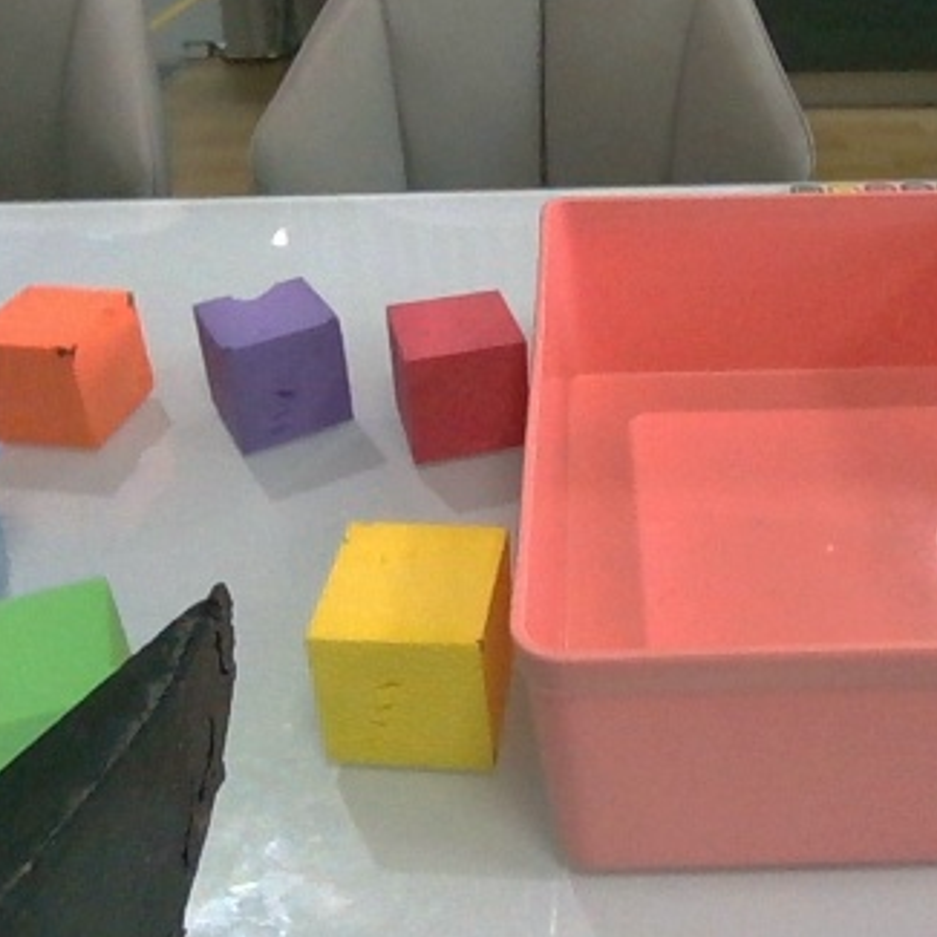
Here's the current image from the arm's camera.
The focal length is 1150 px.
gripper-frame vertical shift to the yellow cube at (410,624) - Down: 19.8 centimetres
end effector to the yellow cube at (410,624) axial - 20.9 centimetres
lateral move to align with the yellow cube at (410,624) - Left: 6.2 centimetres
